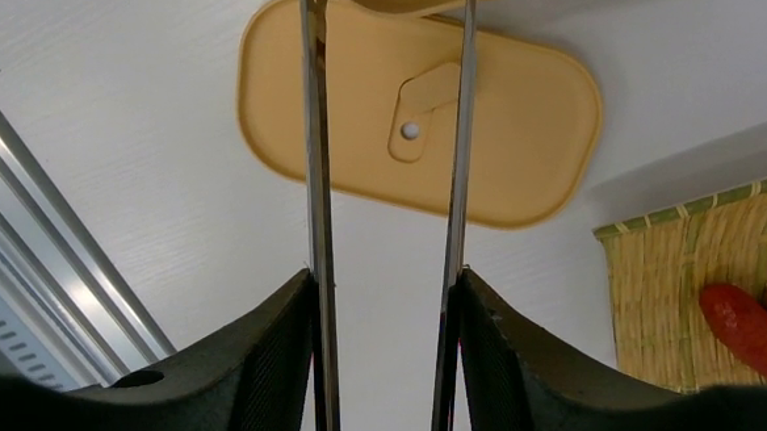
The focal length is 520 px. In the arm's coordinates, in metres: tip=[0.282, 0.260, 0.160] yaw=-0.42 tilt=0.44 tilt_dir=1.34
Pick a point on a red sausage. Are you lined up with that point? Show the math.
Red sausage: pixel (758, 339)
Where the gripper would land: (411, 130)
Error right in the picture: about 0.189 m
Error up in the picture: about -0.095 m
Picture right, in the arm's axes = (cos(yaw), sin(yaw)) = (cos(-0.42), sin(-0.42)) = (0.913, -0.408)
Picture up, in the arm's axes = (-sin(yaw), cos(yaw)) = (0.408, 0.913)
Move = error right * picture right + error up * picture up = 0.189 * (0.913, -0.408) + (-0.095) * (0.408, 0.913) = (0.134, -0.164) m
Target = tip + move = (0.282, 0.260) + (0.134, -0.164) = (0.416, 0.096) m
Distance to move = sqrt(0.134^2 + (-0.164)^2) = 0.212 m
Lined up (within 0.02 m)? 0.212 >= 0.02, so no
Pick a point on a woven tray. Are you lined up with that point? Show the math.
Woven tray: pixel (746, 234)
Where the gripper would land: (411, 130)
Error right in the picture: about 0.180 m
Error up in the picture: about -0.045 m
Picture right, in the arm's axes = (cos(yaw), sin(yaw)) = (cos(-0.42), sin(-0.42)) = (0.913, -0.408)
Picture up, in the arm's axes = (-sin(yaw), cos(yaw)) = (0.408, 0.913)
Move = error right * picture right + error up * picture up = 0.180 * (0.913, -0.408) + (-0.045) * (0.408, 0.913) = (0.146, -0.115) m
Target = tip + move = (0.282, 0.260) + (0.146, -0.115) = (0.428, 0.145) m
Distance to move = sqrt(0.146^2 + (-0.115)^2) = 0.186 m
Lined up (within 0.02 m)? 0.186 >= 0.02, so no
